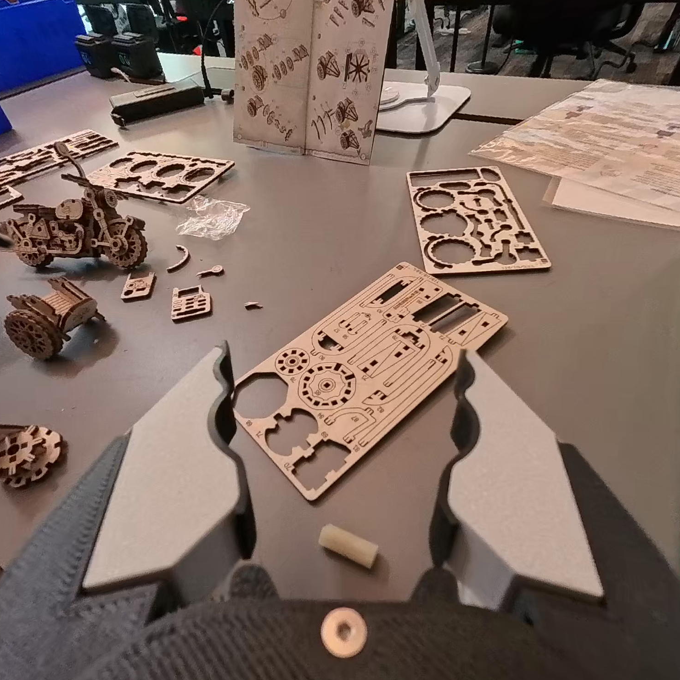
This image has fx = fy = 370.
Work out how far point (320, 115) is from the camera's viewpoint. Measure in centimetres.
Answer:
approximately 42.8 centimetres
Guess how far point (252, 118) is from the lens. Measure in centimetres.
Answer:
approximately 45.3 centimetres
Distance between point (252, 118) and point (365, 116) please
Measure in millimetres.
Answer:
approximately 137 millimetres
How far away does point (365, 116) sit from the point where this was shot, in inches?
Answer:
approximately 15.9 inches
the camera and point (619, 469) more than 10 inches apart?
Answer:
no
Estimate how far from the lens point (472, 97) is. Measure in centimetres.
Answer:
approximately 53.2 centimetres
